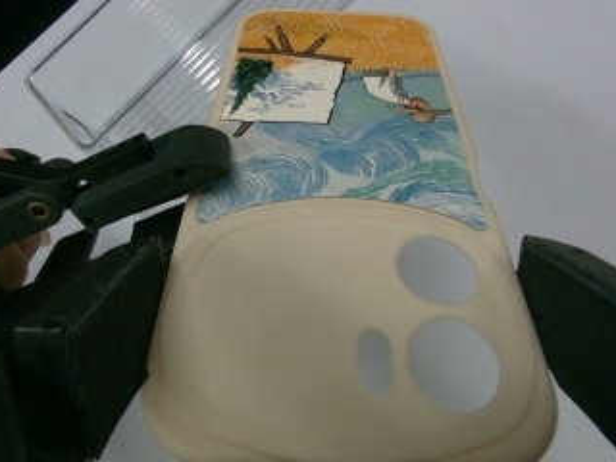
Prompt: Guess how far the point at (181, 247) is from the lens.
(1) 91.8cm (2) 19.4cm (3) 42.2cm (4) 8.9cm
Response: (4) 8.9cm

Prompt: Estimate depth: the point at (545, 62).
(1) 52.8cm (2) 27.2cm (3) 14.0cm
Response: (2) 27.2cm

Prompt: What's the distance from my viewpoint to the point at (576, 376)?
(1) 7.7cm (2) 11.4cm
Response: (1) 7.7cm

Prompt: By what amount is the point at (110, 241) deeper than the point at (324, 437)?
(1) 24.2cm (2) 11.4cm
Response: (1) 24.2cm

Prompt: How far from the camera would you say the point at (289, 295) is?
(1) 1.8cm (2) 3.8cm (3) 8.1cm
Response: (3) 8.1cm

